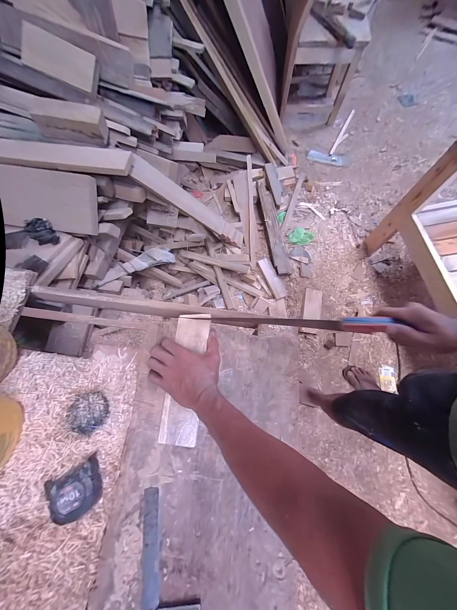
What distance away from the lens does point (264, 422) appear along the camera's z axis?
427mm

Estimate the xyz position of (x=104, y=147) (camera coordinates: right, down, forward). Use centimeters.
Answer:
(-45.9, -58.2, 75.8)

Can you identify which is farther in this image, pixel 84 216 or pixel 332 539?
pixel 84 216

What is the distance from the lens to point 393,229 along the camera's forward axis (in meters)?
1.09

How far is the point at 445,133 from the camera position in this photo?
1.64 m

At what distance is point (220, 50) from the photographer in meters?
1.06

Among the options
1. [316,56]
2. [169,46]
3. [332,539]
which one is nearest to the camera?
[332,539]

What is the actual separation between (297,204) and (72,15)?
1257 millimetres

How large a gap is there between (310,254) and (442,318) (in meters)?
1.01

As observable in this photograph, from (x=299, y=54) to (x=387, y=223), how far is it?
1.26 metres

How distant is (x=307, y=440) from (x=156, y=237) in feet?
4.45

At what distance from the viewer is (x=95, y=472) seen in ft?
1.31

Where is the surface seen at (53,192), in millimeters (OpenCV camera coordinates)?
(-576, -370, 674)

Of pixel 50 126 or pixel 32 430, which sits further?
pixel 50 126

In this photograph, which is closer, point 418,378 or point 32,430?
point 32,430

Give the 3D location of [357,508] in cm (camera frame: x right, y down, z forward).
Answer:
(11.7, 18.5, 18.7)

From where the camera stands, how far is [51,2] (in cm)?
66.0

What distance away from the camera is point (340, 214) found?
1.46 m

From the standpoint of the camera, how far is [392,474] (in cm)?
98.8

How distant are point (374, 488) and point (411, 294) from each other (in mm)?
1061

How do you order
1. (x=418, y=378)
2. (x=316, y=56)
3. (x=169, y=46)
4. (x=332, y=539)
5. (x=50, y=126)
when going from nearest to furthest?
(x=332, y=539)
(x=418, y=378)
(x=50, y=126)
(x=169, y=46)
(x=316, y=56)

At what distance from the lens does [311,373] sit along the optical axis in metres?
1.15

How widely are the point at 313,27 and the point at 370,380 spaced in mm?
2191
